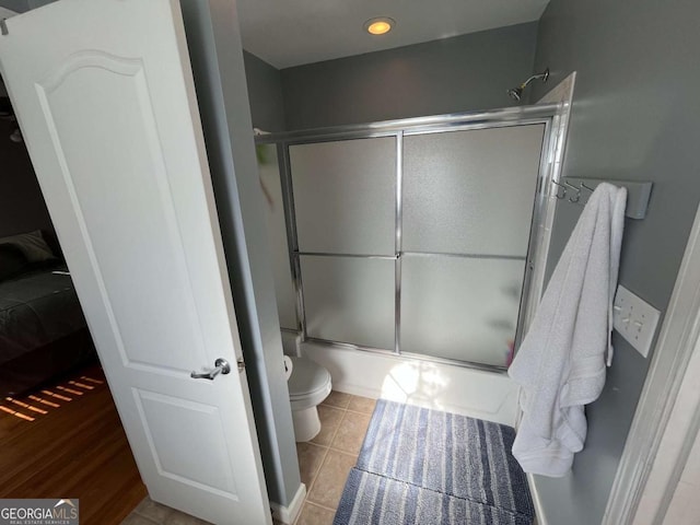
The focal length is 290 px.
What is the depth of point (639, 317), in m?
0.733
